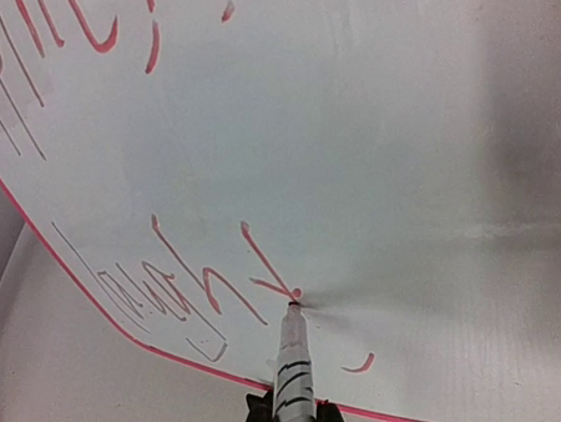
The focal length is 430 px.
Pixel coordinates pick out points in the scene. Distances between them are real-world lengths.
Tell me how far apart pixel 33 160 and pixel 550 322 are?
0.691 feet

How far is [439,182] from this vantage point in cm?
8.7

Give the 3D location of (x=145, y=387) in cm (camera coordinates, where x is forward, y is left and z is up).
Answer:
(30.4, 10.5, -13.6)

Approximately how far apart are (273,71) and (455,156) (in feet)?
0.14

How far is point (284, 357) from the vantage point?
113 millimetres

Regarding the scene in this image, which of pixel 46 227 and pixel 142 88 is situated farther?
pixel 46 227

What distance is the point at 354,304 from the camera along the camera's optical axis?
0.13m

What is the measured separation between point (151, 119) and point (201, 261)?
0.06 metres

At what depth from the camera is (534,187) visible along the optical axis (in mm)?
77

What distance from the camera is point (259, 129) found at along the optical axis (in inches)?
3.97

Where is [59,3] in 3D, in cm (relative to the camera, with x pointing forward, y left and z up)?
(10.2, 6.4, 5.9)

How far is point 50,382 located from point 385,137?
429 mm

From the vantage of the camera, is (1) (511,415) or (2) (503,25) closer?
(2) (503,25)

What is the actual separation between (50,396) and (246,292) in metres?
0.34

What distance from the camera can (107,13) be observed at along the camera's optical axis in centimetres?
9.7

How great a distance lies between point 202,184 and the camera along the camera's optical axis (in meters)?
0.13

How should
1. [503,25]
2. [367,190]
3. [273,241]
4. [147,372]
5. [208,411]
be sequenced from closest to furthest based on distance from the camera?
[503,25] < [367,190] < [273,241] < [208,411] < [147,372]

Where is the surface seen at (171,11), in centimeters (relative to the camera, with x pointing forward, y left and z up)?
(8.9, 2.5, 4.5)

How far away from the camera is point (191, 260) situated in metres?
0.16

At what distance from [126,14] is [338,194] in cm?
7.0

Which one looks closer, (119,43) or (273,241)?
(119,43)

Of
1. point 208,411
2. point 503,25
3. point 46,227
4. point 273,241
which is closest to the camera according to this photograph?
point 503,25

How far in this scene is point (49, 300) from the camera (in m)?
0.43
